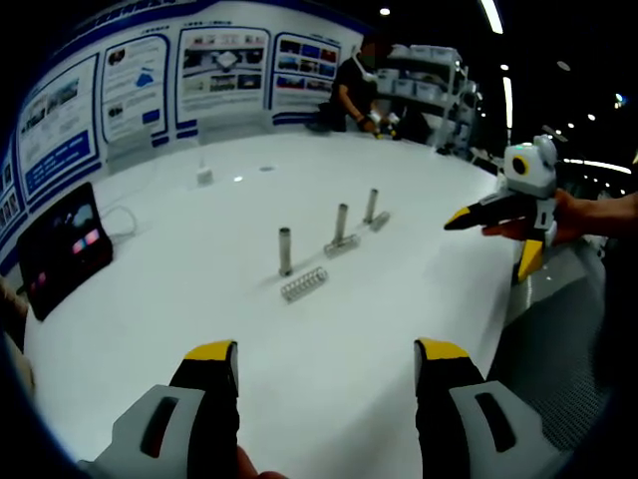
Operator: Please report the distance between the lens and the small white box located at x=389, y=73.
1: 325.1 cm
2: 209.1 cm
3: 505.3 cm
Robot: 2
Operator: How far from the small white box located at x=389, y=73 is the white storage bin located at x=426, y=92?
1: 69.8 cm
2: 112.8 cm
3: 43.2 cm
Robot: 1
